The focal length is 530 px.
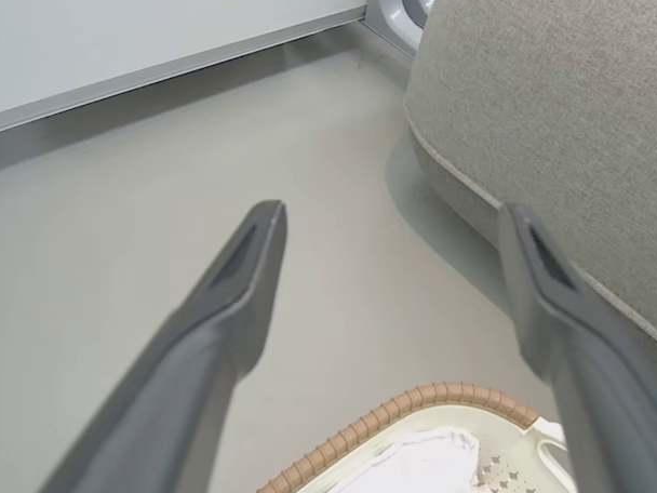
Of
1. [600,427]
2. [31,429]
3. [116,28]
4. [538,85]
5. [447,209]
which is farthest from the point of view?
[447,209]

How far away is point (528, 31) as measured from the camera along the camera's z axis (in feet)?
1.092

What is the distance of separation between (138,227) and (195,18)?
8.66 inches

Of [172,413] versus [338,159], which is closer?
[172,413]

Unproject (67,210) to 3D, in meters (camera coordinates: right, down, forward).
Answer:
(-0.246, -0.036, 0.518)

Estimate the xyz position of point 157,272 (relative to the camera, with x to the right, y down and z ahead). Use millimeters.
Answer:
(-151, 22, 488)

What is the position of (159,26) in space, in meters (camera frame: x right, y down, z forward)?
(-0.167, -0.219, 0.514)

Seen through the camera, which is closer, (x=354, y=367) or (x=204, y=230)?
(x=354, y=367)

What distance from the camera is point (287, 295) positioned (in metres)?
0.487

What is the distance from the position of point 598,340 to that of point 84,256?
48.8cm

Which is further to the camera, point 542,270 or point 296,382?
point 296,382

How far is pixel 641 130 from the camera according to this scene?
0.303m

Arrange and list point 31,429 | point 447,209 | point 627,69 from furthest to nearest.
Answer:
point 447,209, point 31,429, point 627,69

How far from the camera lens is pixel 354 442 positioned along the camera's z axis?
0.913 ft

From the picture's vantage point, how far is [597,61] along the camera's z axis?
1.005 feet

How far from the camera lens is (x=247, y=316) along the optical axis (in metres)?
0.085

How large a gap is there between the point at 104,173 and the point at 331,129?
0.253 metres

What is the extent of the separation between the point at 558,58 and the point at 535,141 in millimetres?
62

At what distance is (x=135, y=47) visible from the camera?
0.514 meters

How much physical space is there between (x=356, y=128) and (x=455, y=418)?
1.356ft

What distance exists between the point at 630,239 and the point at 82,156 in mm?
519

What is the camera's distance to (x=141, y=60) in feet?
1.732

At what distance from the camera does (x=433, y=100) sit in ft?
1.403
